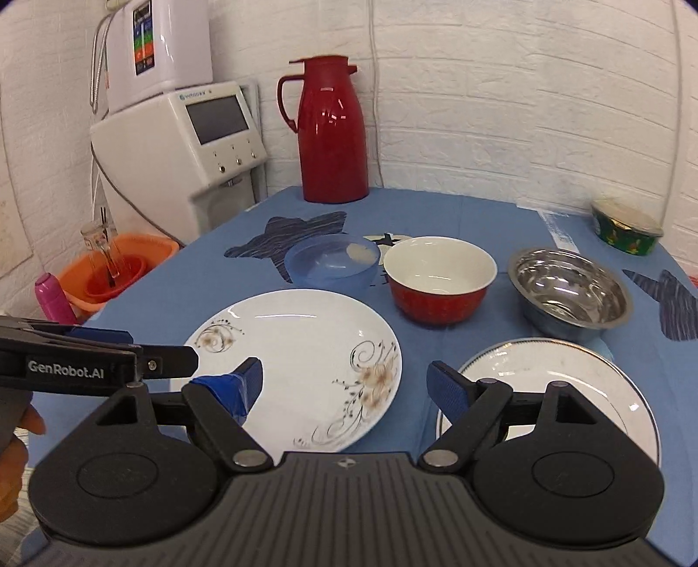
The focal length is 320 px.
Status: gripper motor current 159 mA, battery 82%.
<question>Of the orange basin at (158, 248) and the red thermos jug at (330, 131), which has the smaller depth?</question>
<answer>red thermos jug</answer>
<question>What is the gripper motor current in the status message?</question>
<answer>It is 159 mA.</answer>
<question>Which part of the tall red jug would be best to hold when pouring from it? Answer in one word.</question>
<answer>Handle</answer>
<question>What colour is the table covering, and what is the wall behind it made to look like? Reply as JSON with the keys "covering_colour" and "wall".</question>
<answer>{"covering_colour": "blue", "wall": "white-painted brick"}</answer>
<question>What is the depth value of pixel (248, 127)? Give it in cm.</question>
<answer>68.0</answer>
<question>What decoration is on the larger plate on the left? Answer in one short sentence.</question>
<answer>It has flowers with curling, scroll-like stems near its edge.</answer>
<question>How far from the camera would you say the steel bowl at (572, 288) is? Give it in cm.</question>
<answer>30.1</answer>
